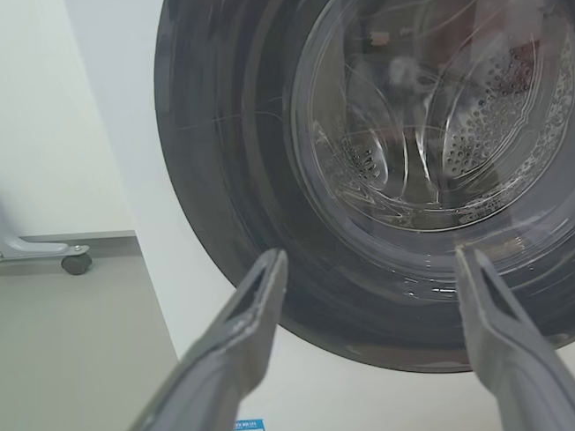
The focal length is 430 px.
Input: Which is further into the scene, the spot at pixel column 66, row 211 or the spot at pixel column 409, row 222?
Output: Comparing the spot at pixel column 66, row 211 with the spot at pixel column 409, row 222, the object at greater depth is the spot at pixel column 66, row 211.
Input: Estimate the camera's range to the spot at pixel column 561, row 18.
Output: In this image, the depth of the spot at pixel column 561, row 18 is roughly 32.7 cm.
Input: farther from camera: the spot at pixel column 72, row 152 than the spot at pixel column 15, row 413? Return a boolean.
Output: true
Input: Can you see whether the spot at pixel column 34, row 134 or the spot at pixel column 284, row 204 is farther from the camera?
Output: Ranking the spot at pixel column 34, row 134 and the spot at pixel column 284, row 204 by depth, the farther comes out as the spot at pixel column 34, row 134.
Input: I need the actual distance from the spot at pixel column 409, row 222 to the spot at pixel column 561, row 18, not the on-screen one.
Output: The direct distance between the spot at pixel column 409, row 222 and the spot at pixel column 561, row 18 works out to 22.1 cm.
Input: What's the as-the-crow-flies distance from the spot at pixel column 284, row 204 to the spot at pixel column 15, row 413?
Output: Straight-line distance, the spot at pixel column 284, row 204 to the spot at pixel column 15, row 413: 67.3 cm.
